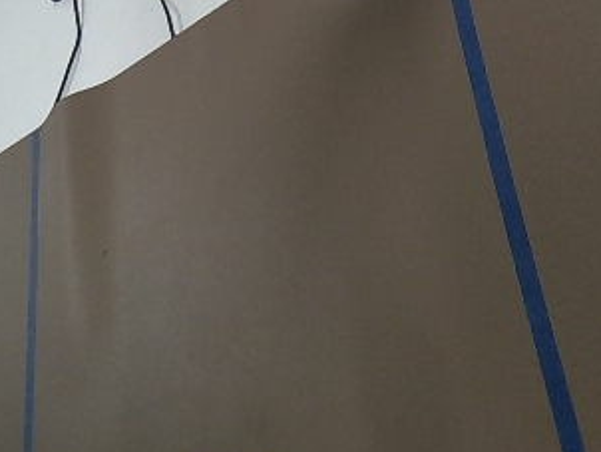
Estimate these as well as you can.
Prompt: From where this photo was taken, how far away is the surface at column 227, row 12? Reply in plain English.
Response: The surface at column 227, row 12 appears at a camera distance of 0.663 m.

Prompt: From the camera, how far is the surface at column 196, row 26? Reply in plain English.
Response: The distance from the camera to the surface at column 196, row 26 is 0.682 m.

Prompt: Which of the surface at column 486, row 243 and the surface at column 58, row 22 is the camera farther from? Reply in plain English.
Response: Checking the surface at column 486, row 243 against the surface at column 58, row 22, the farther from the camera turns out to be the surface at column 58, row 22.

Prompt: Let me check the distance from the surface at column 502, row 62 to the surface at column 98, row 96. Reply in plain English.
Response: Straight-line distance, the surface at column 502, row 62 to the surface at column 98, row 96: 0.359 m.

